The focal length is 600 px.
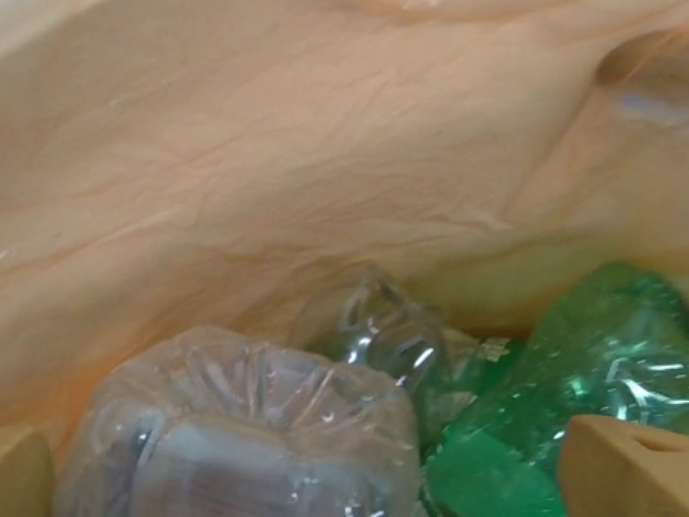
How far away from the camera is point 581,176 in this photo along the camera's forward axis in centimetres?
15.1

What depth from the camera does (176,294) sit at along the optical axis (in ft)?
0.557

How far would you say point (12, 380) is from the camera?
0.134 meters

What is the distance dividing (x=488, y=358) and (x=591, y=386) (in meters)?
0.044

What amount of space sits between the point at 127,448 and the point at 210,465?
0.013 metres

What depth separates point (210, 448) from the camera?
0.301 feet

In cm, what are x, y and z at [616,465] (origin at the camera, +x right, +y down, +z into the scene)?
(3.5, 2.7, 8.2)

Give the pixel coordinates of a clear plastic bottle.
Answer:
[234, 470]

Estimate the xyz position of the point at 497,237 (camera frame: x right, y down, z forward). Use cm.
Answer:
(4.8, -0.7, 19.1)

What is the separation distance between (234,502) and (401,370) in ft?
0.336

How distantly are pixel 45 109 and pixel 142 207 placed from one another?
40mm

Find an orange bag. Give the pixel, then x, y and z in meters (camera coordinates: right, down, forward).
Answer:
(274, 126), at (-0.016, -0.029, 0.130)

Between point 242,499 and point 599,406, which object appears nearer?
point 242,499

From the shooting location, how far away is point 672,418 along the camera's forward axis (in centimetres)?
14.9

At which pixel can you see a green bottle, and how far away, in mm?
[608,355], 155 mm

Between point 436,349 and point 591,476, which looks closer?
point 591,476

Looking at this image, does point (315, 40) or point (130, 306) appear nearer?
point (315, 40)

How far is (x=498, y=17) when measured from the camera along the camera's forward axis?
0.109 m

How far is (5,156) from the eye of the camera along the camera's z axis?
10.0 centimetres

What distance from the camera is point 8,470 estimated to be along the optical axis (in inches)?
3.13
